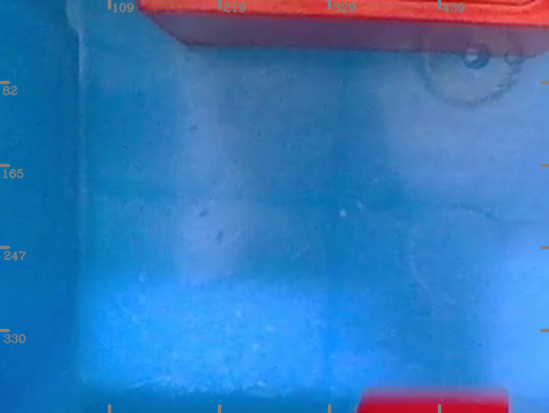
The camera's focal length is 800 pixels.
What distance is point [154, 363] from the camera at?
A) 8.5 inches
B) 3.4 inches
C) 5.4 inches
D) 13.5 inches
C)
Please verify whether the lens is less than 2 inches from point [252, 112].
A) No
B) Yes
A)
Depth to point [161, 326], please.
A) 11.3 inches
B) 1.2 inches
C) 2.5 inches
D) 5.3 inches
D)
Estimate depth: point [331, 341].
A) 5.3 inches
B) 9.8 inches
A)
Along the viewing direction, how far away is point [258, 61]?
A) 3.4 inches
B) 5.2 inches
B)
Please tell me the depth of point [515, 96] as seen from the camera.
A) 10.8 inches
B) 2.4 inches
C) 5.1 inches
C)
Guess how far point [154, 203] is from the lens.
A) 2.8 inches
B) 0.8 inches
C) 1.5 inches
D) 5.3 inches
D)
